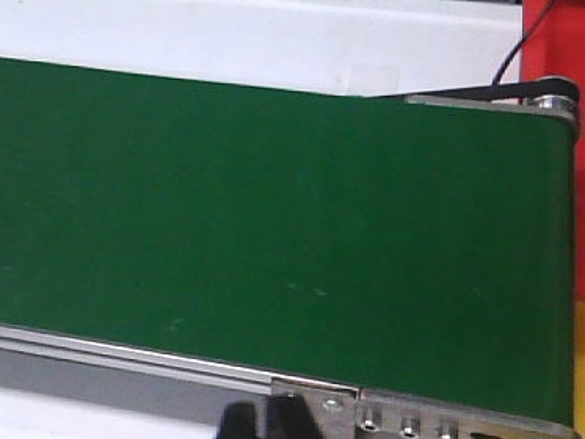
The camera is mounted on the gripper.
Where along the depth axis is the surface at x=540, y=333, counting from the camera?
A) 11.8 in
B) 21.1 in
A
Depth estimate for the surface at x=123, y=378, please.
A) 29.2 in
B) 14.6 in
B
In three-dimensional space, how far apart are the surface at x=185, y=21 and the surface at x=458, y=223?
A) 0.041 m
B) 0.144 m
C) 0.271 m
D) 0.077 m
C
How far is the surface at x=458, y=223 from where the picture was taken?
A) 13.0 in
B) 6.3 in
A
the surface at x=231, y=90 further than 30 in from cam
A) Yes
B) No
B
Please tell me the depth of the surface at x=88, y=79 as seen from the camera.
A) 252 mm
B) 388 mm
B
